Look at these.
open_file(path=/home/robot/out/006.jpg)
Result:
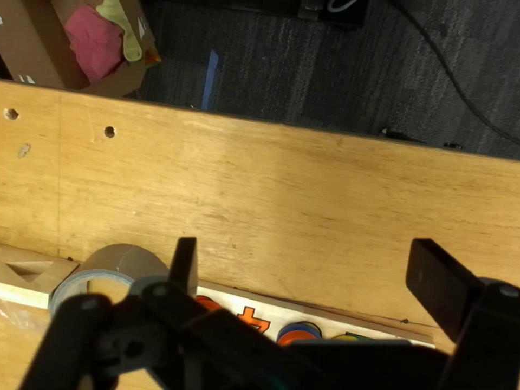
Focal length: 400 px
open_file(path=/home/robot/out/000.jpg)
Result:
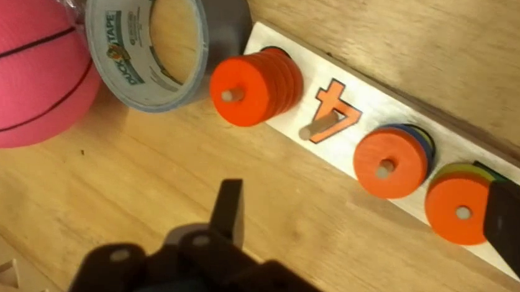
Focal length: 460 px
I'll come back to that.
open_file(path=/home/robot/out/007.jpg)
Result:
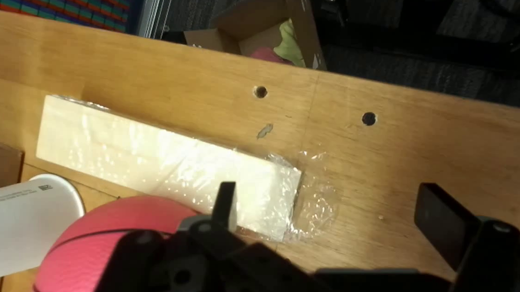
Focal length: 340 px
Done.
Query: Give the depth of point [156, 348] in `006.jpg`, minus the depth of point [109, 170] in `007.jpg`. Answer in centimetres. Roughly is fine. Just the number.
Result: -15
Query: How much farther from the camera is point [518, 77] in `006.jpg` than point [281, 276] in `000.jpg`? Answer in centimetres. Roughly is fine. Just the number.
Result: 106
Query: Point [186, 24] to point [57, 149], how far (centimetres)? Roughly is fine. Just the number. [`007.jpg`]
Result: 110
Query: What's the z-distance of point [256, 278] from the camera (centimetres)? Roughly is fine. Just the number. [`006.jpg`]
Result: 33
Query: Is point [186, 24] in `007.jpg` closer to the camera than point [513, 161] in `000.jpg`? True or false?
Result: false
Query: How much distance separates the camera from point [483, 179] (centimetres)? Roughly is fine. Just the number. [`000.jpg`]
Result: 21
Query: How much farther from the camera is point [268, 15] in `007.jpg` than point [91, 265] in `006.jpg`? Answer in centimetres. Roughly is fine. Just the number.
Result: 73
